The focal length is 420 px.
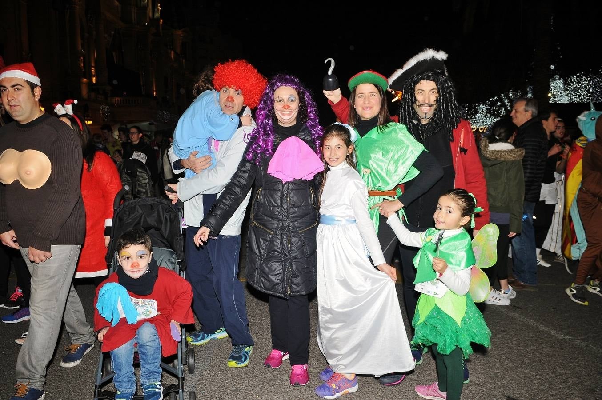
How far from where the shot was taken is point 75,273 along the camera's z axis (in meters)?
4.05

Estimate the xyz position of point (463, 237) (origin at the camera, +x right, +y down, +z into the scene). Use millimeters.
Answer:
(1087, 248, 2820)

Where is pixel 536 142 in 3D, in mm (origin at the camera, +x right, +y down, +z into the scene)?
(2927, -710, 5258)

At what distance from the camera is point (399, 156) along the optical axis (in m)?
3.14

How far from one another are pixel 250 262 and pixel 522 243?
13.0ft

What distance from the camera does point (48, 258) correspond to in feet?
10.2

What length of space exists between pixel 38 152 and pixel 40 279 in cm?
93

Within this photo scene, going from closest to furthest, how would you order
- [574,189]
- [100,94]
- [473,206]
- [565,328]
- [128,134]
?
[473,206] < [565,328] < [574,189] < [128,134] < [100,94]

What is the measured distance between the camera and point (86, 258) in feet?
13.4

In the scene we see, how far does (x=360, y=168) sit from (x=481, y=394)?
6.41 ft

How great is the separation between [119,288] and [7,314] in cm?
272

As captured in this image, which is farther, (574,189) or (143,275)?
(574,189)

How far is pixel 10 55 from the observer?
17156 mm

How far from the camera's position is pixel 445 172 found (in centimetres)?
339

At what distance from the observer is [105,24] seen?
29.9 meters

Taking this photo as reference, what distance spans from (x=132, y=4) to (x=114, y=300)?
126ft

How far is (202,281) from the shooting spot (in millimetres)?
3922

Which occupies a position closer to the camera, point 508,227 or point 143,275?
point 143,275

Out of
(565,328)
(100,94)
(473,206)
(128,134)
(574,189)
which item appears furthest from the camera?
(100,94)

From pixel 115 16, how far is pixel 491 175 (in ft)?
113

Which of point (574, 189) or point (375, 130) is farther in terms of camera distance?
point (574, 189)

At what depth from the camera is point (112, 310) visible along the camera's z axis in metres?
2.93

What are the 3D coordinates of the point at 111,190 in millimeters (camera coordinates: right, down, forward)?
(-1787, -90, 3994)
